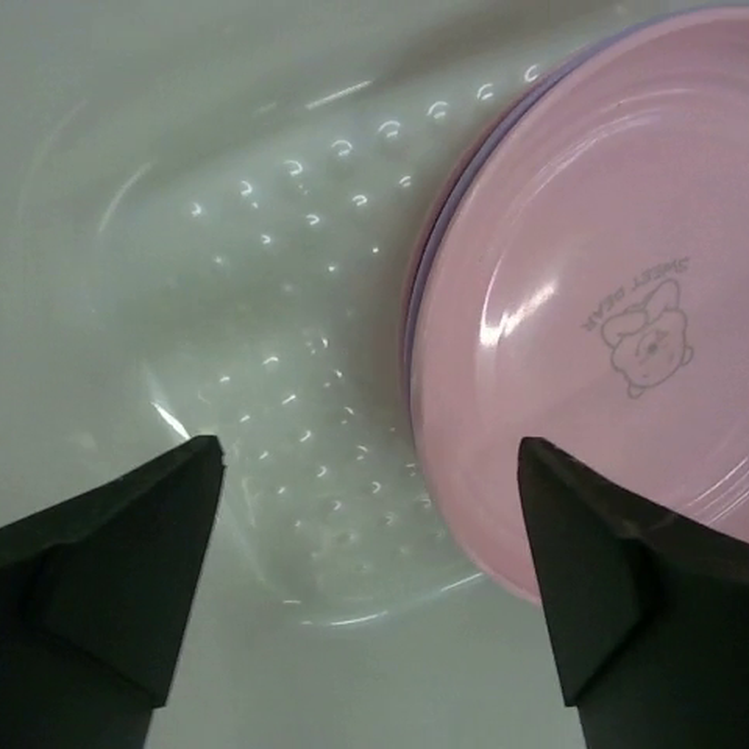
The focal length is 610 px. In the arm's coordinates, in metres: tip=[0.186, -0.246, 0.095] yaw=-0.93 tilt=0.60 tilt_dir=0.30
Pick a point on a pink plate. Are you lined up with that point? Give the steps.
Pink plate: at (663, 280)
Spot straight below the gripper: (338, 358)
Error right in the image ≈ 0.122 m
Error up in the image ≈ 0.025 m
Image right, in the arm's axes = (cos(yaw), sin(yaw)) = (cos(-0.93), sin(-0.93)) = (0.598, -0.802)
Image up, in the arm's axes = (-sin(yaw), cos(yaw)) = (0.802, 0.598)
Move = error right · image right + error up · image up = 0.122 · (0.598, -0.802) + 0.025 · (0.802, 0.598) = (0.093, -0.083) m
Target = tip + move = (0.186, -0.246) + (0.093, -0.083) = (0.279, -0.329) m
Distance to move = √(0.093² + (-0.083)²) = 0.125 m
Lined up (within 0.02 m)? 0.125 ≥ 0.02, so no
